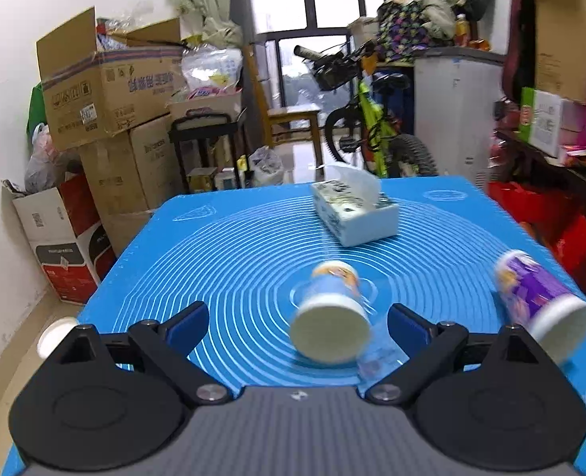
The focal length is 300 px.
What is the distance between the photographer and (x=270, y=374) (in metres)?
0.25

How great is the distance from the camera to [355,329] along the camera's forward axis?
23.3 cm

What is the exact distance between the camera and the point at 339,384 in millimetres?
235

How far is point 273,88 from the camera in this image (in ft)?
9.19

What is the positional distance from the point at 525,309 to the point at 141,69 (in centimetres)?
99.1

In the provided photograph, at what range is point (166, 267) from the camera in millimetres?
417

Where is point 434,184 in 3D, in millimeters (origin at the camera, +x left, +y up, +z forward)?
(-299, 114, 574)

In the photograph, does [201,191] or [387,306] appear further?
[201,191]

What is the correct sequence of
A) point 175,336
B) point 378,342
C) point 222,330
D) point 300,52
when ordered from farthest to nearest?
point 300,52, point 222,330, point 378,342, point 175,336

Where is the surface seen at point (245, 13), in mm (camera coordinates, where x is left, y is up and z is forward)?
(371, 1682, 1747)

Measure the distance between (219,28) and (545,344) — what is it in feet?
6.30

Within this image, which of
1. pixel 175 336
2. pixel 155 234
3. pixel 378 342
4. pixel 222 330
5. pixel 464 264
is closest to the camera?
pixel 175 336

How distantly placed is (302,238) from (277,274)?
0.09m

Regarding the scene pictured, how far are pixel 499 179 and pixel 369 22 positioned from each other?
1.85m

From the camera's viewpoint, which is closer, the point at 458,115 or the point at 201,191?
the point at 201,191

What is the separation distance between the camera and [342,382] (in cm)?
23.7

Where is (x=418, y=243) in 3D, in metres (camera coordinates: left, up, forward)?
(-0.181, -0.008, 0.404)

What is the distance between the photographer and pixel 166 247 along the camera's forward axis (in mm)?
466

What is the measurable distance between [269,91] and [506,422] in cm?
283.0

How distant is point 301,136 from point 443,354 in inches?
109.43

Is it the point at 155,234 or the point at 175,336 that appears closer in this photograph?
the point at 175,336

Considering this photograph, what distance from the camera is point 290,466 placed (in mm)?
39

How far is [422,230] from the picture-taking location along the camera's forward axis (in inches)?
16.98
